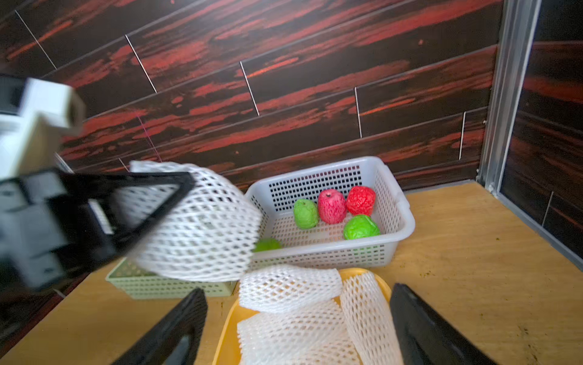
In the gripper's camera frame, the direction toward the yellow tray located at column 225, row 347 is down.
Projected onto the approach axis, the distance from the fingertips to the yellow tray comes to 9.3 centimetres.
The sideways correction needed to align the end effector with the white basket located at column 316, row 247 is 3.3 centimetres to the right.
The distance between the lens and the white basket located at column 316, row 247 is 32.4 centimetres.
Measured sideways from the fingers, the position of the yellow tray is 9.8 centimetres to the left.
